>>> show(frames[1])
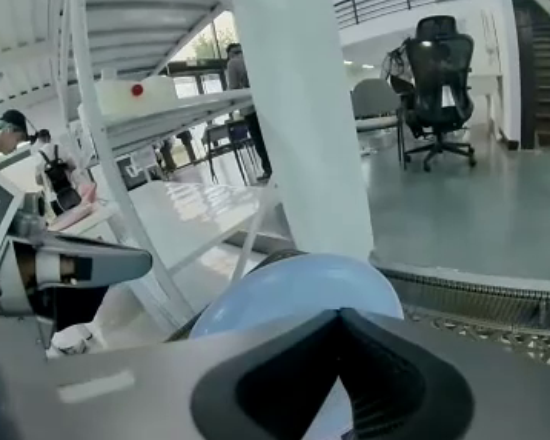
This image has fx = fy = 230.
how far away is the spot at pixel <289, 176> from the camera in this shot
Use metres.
roughly 0.729 m
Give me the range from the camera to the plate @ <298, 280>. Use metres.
roughly 0.349 m
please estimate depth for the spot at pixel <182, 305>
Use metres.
roughly 0.633 m
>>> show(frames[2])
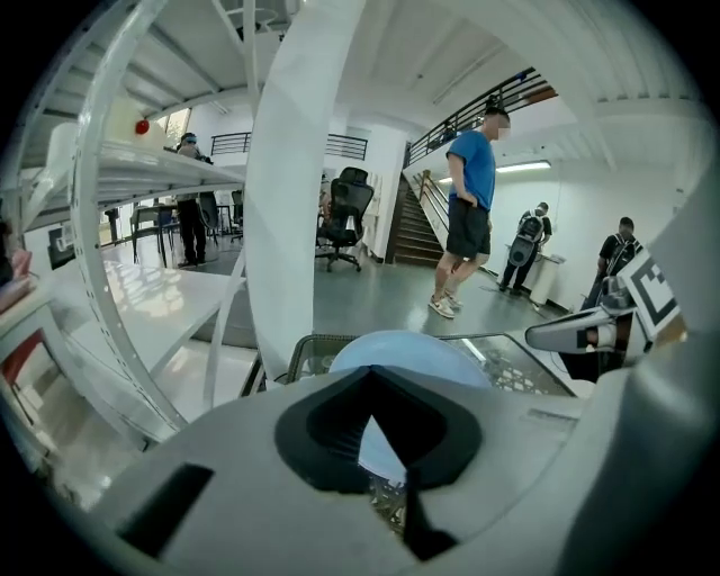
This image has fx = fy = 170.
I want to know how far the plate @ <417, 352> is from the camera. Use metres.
roughly 0.311 m
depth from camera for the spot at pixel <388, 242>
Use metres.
roughly 2.508 m
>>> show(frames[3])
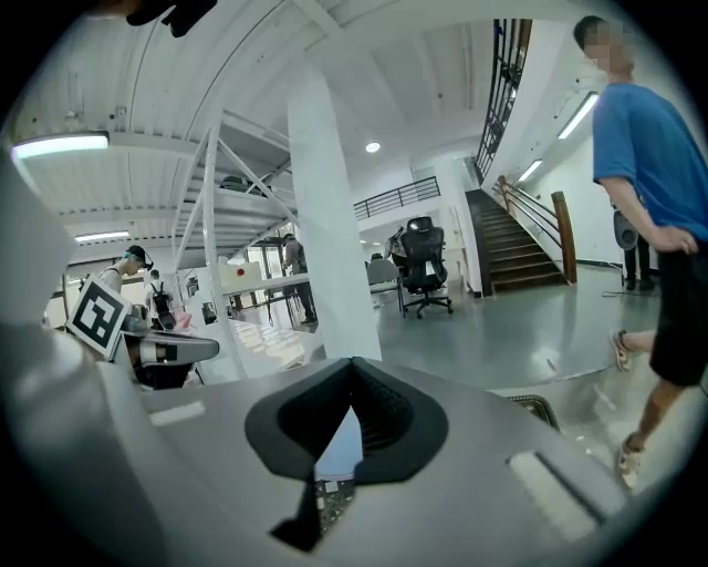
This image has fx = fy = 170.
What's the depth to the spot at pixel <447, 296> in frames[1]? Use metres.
roughly 0.247 m
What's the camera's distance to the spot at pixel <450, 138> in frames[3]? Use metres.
roughly 4.333 m
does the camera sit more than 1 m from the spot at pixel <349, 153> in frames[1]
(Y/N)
N
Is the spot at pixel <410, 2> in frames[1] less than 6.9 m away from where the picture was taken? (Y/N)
Y
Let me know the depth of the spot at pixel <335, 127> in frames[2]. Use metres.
roughly 4.365 m
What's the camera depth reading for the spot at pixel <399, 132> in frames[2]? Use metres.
roughly 4.663 m
